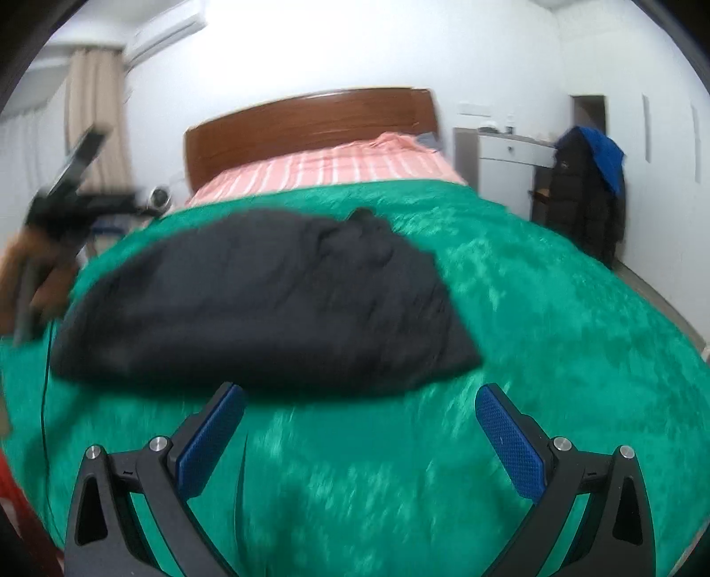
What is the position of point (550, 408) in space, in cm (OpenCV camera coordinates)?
(12.5, 6.8, 13.7)

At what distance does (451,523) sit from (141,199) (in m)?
2.757

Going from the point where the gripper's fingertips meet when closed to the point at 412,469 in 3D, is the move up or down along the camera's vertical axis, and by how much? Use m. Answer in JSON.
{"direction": "down", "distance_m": 0.061}

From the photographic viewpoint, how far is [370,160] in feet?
4.460

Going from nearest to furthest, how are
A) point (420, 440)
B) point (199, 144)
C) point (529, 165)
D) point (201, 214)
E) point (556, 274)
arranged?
point (420, 440) → point (556, 274) → point (201, 214) → point (529, 165) → point (199, 144)

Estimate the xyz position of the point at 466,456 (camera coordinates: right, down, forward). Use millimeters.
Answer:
(65, 91, 137)

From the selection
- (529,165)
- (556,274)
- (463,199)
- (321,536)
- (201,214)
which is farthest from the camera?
(529,165)

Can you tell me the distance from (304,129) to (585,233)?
5.782ft

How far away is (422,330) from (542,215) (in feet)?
5.270

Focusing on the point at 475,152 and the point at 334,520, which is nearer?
the point at 334,520

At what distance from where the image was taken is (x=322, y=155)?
4.578 feet

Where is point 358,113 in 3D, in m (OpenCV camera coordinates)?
(0.001, -1.201, 1.422)

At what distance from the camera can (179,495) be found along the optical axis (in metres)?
0.043

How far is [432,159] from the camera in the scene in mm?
1294

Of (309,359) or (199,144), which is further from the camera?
(199,144)

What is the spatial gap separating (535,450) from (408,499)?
0.095 meters

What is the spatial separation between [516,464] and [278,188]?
4.169 feet

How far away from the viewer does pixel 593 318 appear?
19.2 centimetres

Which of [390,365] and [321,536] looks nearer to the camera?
[321,536]

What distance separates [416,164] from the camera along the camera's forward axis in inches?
49.57

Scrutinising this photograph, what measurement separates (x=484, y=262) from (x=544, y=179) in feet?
5.078

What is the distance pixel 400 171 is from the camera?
1.176 metres

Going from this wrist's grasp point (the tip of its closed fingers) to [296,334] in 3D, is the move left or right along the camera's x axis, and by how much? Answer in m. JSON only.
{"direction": "left", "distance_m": 0.040}

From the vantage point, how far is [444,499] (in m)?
0.118

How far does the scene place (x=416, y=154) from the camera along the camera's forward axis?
4.455ft

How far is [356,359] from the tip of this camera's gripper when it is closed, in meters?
0.038

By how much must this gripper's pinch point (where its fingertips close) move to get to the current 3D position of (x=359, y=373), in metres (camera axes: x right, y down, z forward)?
(0.000, 0.007, 0.041)
